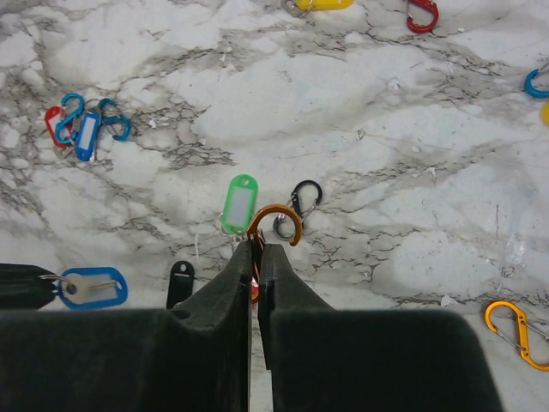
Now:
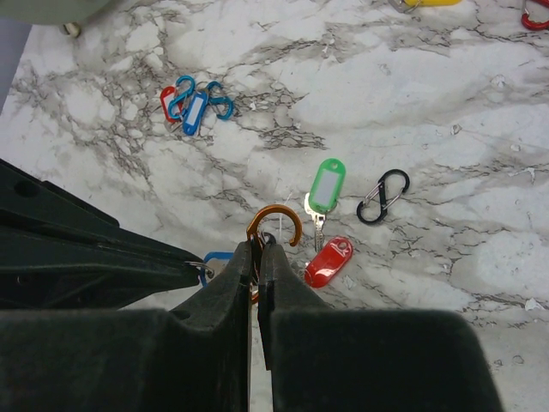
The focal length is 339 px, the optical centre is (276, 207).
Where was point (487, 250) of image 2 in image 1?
[402, 252]
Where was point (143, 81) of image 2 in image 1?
[22, 102]
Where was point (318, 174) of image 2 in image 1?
[230, 192]
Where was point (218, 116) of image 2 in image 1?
[114, 137]
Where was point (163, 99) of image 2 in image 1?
[48, 121]
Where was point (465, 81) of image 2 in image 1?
[363, 85]
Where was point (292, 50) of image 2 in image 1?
[188, 60]
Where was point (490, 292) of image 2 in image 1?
[409, 294]
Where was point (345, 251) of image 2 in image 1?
hidden
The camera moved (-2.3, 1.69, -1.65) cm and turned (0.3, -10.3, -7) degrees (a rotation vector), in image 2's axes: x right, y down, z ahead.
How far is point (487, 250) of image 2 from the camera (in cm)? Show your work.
In image 1: (402, 252)
Lens distortion: small
With the camera's turn undone = (402, 252) rotated by (-0.3, 10.3, 7) degrees = (470, 278)
Parallax in y = 278 − 250 = 28 px
Pixels from centre = 278 − 207 = 71 px
Depth = (focal length × move down − pixels from centre × move ahead) / parallax = (339 × 1.69 − 71 × (-1.65)) / 28 = (572.91 − (-117.15)) / 28 = 690.06 / 28 = 24.6 cm
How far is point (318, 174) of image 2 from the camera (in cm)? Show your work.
In image 1: (230, 192)
Lens distortion: small
With the camera's turn undone = (230, 192) rotated by (-0.3, 10.3, 7) degrees = (293, 192)
Parallax in x = 293 − 318 = -25 px
Pixels from centre = 293 − 276 = 17 px
Depth = (focal length × move right − pixels from centre × move ahead) / parallax = (339 × (-2.3) − 17 × (-1.65)) / (-25) = (-779.7 − (-28.05)) / (-25) = -751.65 / (-25) = 30.1 cm
